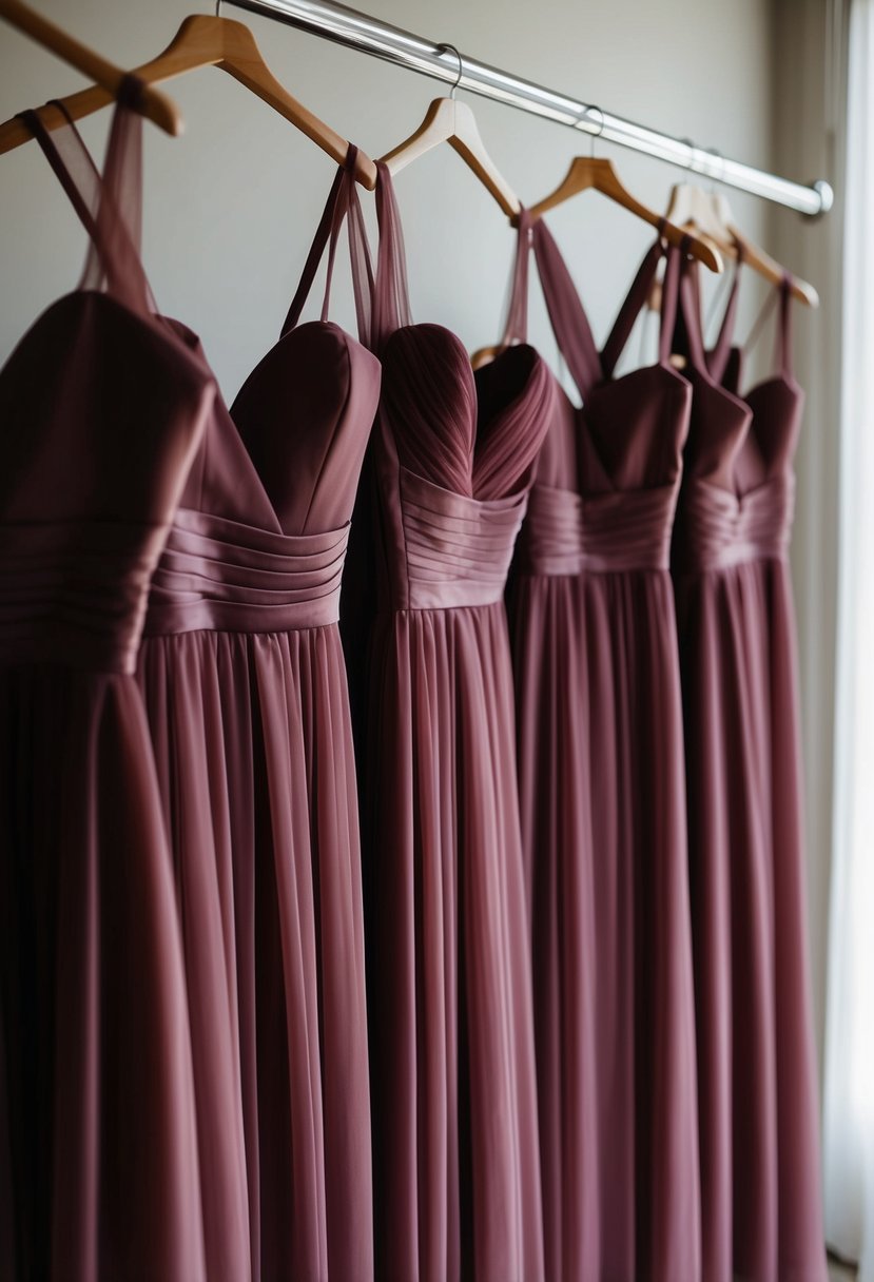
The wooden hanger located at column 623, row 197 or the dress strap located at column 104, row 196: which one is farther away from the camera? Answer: wooden hanger
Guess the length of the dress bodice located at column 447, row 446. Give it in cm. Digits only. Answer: 55
